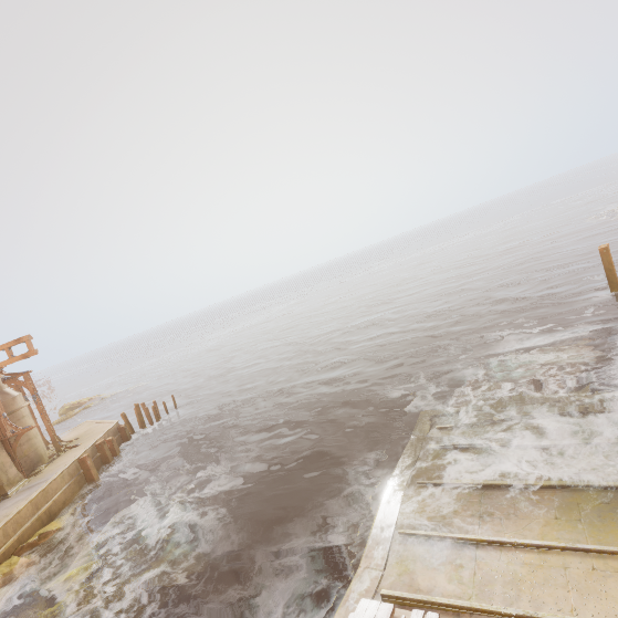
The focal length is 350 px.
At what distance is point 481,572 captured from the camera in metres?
6.67

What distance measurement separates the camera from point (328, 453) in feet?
47.8

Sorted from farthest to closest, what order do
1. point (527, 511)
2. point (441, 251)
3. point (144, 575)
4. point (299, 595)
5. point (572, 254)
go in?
point (441, 251)
point (572, 254)
point (144, 575)
point (299, 595)
point (527, 511)

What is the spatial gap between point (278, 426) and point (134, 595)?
31.8 ft

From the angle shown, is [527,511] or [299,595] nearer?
[527,511]

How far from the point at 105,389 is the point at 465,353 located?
6106cm

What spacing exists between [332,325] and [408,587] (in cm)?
3439

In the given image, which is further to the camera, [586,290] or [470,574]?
[586,290]

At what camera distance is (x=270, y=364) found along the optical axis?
33.8 m

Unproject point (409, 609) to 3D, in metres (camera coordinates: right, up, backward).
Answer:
(1.78, -5.29, -6.49)

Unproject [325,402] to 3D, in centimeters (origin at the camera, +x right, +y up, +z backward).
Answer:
(92, -516, -1977)

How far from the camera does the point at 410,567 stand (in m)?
7.32

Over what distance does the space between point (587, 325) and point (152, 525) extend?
21.0m

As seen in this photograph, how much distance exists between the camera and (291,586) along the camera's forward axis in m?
9.00

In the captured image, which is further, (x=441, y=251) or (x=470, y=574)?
(x=441, y=251)

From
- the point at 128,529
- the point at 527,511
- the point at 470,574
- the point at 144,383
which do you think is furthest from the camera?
the point at 144,383

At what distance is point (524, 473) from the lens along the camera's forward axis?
28.5ft

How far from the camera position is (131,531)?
13567mm

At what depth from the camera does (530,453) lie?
9.28 m

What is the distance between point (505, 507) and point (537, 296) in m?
20.1

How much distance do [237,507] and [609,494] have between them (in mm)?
10703

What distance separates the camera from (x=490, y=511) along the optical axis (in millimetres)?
7970

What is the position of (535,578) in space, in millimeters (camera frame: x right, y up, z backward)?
(3829, -4545, -6192)
